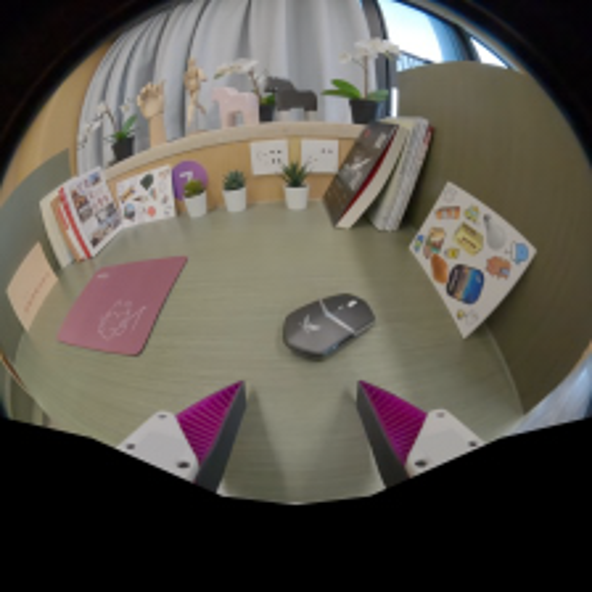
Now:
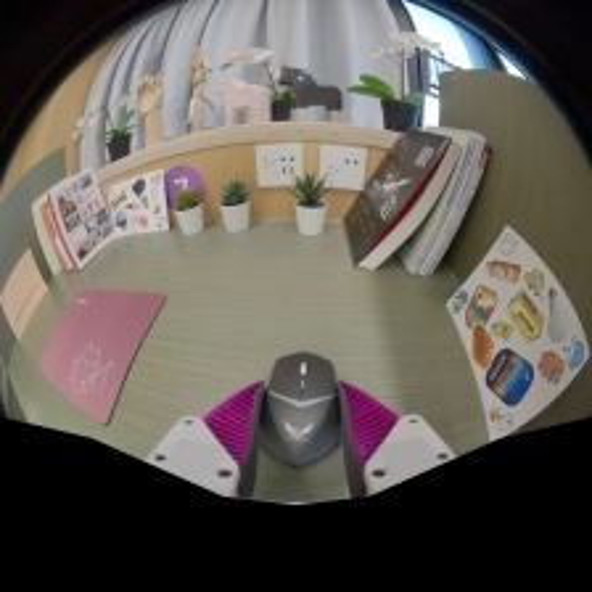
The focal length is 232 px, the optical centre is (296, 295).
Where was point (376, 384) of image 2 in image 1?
[357, 292]
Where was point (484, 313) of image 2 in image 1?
[437, 245]
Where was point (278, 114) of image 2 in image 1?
[264, 115]
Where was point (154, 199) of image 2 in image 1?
[162, 191]
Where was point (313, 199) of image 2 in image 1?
[297, 181]
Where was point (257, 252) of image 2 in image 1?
[257, 223]
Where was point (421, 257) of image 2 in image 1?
[385, 215]
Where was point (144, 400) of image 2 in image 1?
[178, 324]
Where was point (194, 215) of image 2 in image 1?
[199, 201]
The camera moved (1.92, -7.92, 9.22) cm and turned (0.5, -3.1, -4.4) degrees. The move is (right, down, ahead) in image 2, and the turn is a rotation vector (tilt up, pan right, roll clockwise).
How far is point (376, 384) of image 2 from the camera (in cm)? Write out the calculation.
Same point in image 1: (357, 292)
Lens distortion: too large to triangulate
Depth by eye ~ 20.1 cm
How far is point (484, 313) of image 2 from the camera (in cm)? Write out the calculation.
Same point in image 1: (437, 245)
Lens distortion: too large to triangulate
Depth by eye ~ 20.5 cm
